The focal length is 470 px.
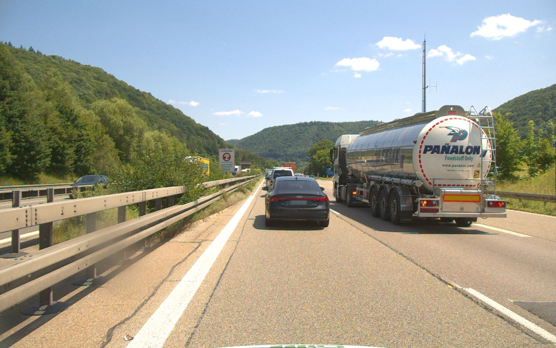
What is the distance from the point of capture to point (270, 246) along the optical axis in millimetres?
9851

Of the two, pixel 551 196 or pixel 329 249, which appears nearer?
pixel 329 249

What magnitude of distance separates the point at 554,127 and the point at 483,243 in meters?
27.8

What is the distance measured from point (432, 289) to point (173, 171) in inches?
293

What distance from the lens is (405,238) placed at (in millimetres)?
11370

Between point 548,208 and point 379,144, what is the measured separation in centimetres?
826

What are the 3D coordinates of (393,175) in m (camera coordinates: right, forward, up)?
(3.91, 16.40, -0.16)

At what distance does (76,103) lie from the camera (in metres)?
71.7

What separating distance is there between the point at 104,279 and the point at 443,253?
636 cm

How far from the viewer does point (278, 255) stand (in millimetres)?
8950

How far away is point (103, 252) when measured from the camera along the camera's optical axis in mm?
5765

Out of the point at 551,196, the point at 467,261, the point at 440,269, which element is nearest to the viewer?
the point at 440,269

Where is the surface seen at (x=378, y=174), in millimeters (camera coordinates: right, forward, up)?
(3736, 18201, -130)

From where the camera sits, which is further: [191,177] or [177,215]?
[191,177]

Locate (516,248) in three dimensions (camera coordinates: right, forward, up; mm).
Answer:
(5030, 10052, -1579)

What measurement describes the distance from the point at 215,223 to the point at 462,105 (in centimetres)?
790

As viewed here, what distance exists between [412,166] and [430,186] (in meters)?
0.91

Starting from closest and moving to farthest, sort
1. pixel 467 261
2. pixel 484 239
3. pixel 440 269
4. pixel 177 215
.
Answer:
1. pixel 440 269
2. pixel 467 261
3. pixel 177 215
4. pixel 484 239

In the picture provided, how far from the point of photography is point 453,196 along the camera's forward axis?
12.1 meters

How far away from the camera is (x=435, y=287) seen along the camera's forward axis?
6.43 m

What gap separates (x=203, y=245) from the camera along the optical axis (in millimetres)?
9960

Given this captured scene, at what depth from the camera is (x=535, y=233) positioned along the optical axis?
12.6m

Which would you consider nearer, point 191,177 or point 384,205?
point 191,177
